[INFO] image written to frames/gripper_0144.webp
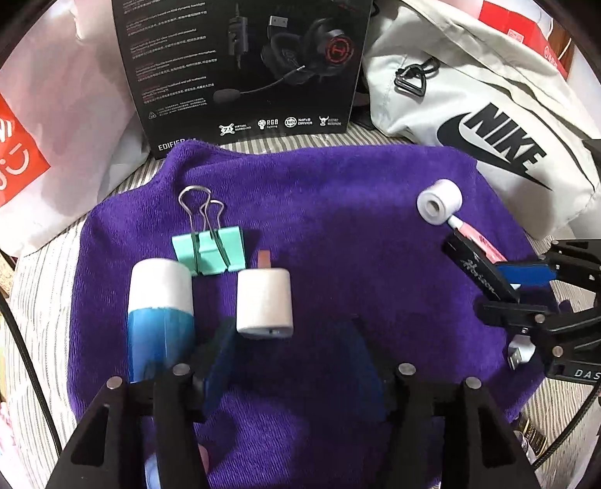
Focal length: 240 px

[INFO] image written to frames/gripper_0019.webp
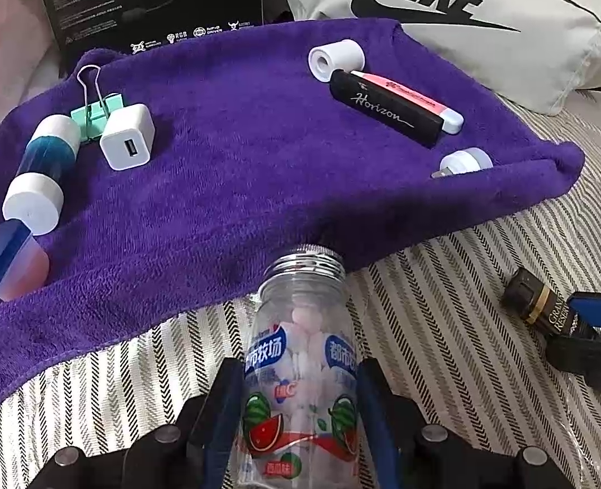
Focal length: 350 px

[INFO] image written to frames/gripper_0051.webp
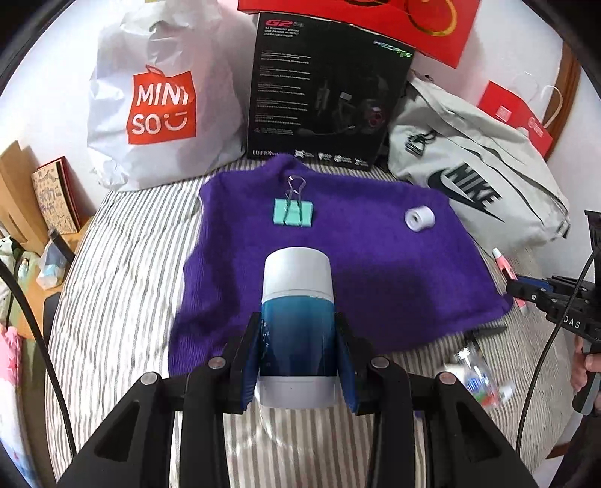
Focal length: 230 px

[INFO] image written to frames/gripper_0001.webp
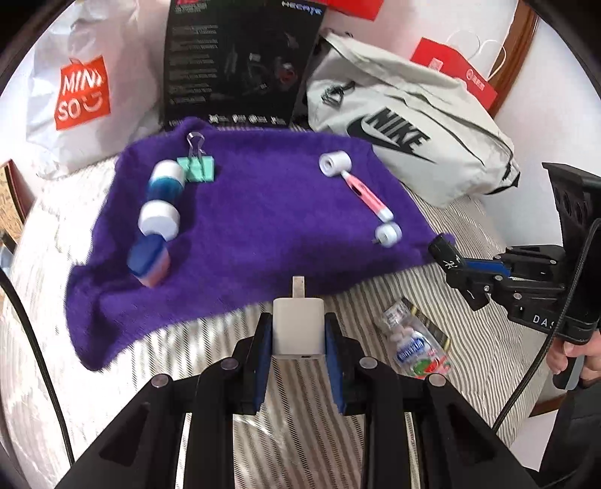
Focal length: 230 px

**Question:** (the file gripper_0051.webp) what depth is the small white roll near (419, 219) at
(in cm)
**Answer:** 27.0 centimeters

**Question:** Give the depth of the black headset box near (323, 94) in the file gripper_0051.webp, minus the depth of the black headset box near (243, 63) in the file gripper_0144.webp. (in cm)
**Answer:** 9.8 centimeters

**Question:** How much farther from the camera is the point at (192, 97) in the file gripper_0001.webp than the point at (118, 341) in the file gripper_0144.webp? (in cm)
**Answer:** 14.8 centimeters

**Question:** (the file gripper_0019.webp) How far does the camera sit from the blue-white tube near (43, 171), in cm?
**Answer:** 14.7 centimeters

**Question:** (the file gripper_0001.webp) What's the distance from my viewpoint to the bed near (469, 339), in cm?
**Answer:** 21.1 centimeters

